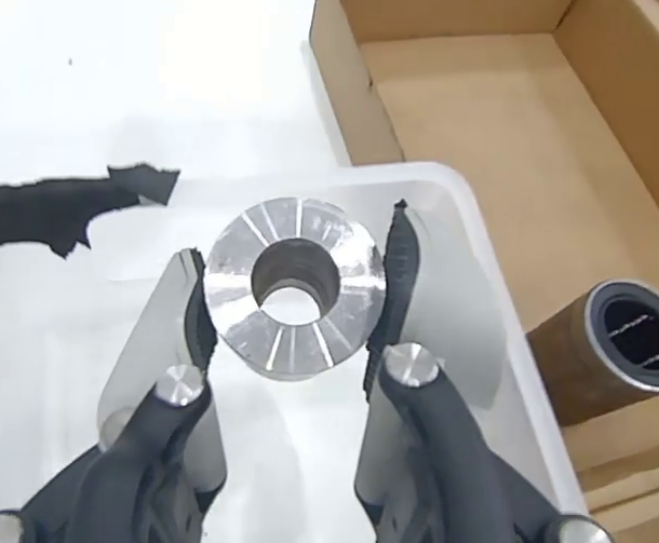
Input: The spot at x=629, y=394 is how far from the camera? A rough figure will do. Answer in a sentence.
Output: Measured from the camera, the spot at x=629, y=394 is 22 centimeters away.
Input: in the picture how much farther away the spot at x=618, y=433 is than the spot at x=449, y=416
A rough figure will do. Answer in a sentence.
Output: In this image, the spot at x=618, y=433 is behind the spot at x=449, y=416 by roughly 19 centimeters.
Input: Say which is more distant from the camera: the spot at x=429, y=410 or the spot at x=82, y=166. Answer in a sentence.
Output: Between the spot at x=82, y=166 and the spot at x=429, y=410, the one that lies farther from the camera is the spot at x=82, y=166.
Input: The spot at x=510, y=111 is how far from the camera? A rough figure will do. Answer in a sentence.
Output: The spot at x=510, y=111 appears at a camera distance of 36 centimeters.
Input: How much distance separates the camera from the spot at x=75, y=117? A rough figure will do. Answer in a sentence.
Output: Measured from the camera, the spot at x=75, y=117 is 30 centimeters away.
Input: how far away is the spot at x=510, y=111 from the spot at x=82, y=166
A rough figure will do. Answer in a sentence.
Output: In the real scene, the spot at x=82, y=166 and the spot at x=510, y=111 are separated by 28 centimeters, point to point.
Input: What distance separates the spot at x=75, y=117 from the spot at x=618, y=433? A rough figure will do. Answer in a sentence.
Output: In the real scene, the spot at x=75, y=117 and the spot at x=618, y=433 are separated by 36 centimeters, point to point.
